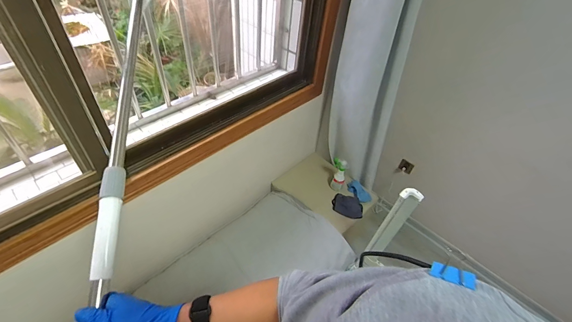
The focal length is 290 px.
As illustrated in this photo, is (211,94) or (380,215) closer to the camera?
(211,94)

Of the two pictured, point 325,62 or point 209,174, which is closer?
point 325,62

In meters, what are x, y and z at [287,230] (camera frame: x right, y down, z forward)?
(0.007, 0.321, 1.351)

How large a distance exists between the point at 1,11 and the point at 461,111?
156.7cm

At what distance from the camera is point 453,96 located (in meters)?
1.326

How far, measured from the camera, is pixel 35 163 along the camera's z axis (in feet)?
3.091

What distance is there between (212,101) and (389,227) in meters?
0.904

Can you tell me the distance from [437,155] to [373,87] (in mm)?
637

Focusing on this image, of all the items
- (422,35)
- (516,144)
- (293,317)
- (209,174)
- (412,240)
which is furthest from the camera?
(412,240)

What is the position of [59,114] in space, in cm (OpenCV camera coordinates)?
(-56.0, -11.5, 72.0)

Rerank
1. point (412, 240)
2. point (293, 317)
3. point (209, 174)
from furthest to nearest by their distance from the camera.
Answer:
point (412, 240) → point (209, 174) → point (293, 317)

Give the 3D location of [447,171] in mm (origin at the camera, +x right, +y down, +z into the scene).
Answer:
(913, 61, 1647)

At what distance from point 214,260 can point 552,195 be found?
60.27 inches

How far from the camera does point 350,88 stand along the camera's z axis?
138.2cm

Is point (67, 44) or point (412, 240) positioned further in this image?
point (412, 240)

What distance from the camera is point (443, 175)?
168.1cm

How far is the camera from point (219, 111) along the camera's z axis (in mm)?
1140

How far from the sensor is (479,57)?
1104 millimetres

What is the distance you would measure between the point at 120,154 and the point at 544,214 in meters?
1.773

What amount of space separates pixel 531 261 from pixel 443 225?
17.60 inches

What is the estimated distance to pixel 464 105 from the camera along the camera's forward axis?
130.6cm

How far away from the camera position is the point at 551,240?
1.433 meters

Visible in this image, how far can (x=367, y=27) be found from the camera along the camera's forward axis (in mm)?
1160
